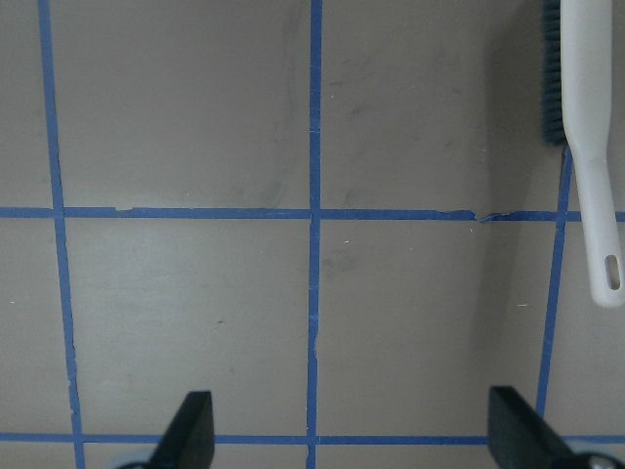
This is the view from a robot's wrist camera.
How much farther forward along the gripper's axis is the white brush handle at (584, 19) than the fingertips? 21.6 cm
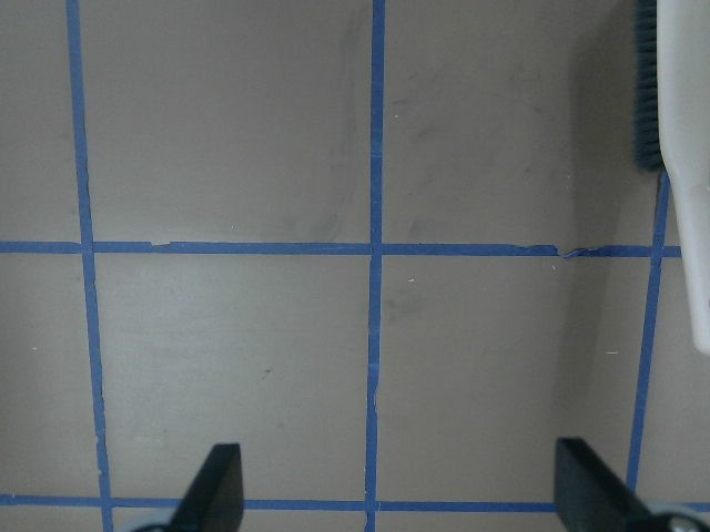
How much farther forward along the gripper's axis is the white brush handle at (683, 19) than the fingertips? 21.5 cm
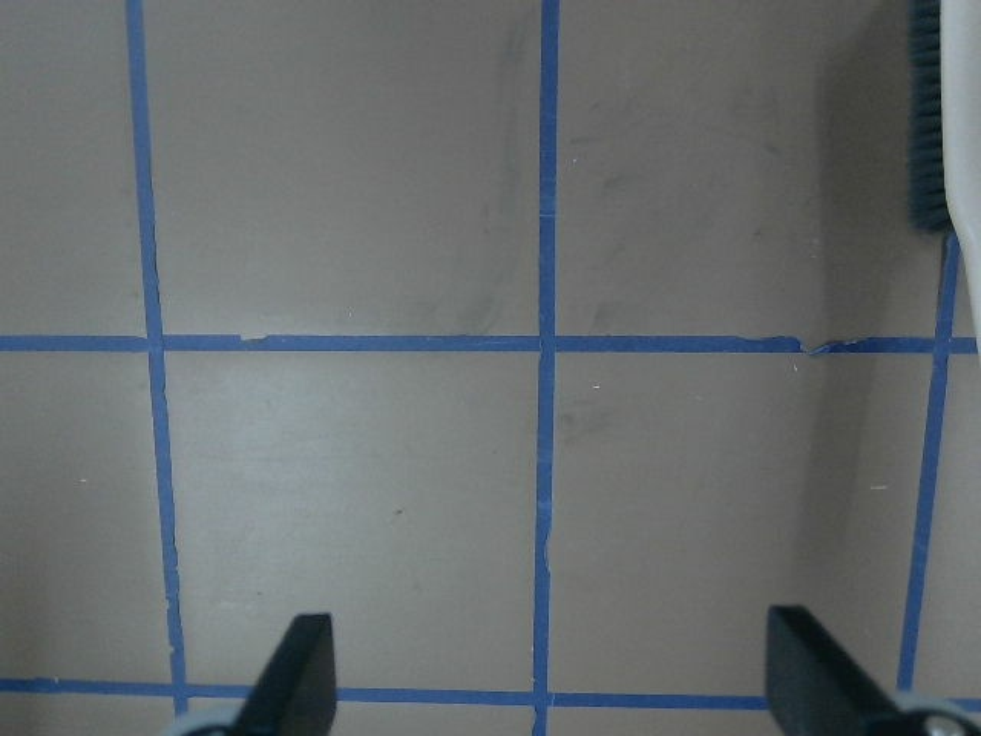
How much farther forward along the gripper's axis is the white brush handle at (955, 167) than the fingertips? 21.7 cm
